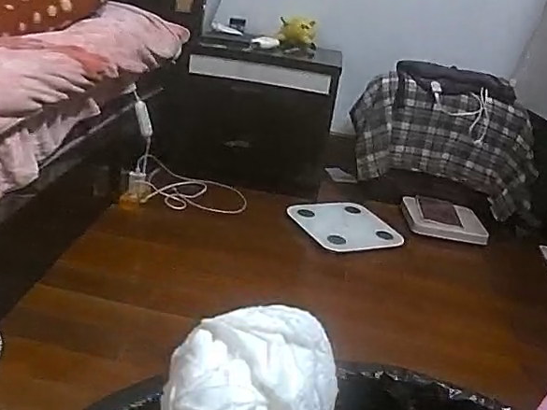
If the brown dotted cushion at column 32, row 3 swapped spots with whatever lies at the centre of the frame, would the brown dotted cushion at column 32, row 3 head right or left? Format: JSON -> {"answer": "right"}
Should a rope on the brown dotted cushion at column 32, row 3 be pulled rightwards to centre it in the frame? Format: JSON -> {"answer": "yes"}
